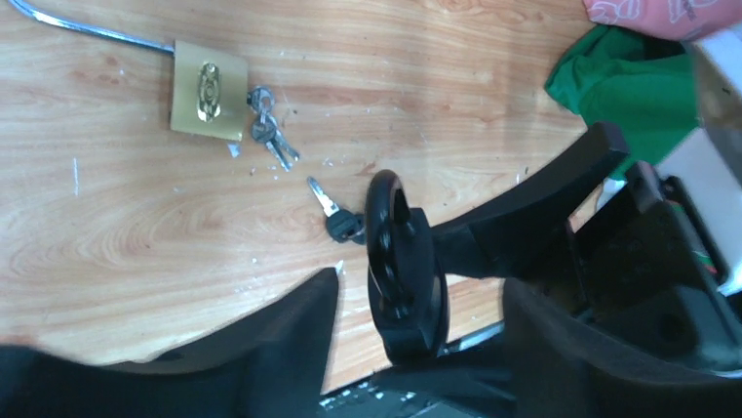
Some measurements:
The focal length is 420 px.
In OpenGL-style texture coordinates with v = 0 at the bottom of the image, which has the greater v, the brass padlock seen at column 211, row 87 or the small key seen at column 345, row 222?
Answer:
The brass padlock
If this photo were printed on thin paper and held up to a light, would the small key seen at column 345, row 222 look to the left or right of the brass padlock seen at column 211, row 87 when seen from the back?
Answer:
Left
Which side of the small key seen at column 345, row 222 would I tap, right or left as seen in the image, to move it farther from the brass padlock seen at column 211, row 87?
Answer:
Left
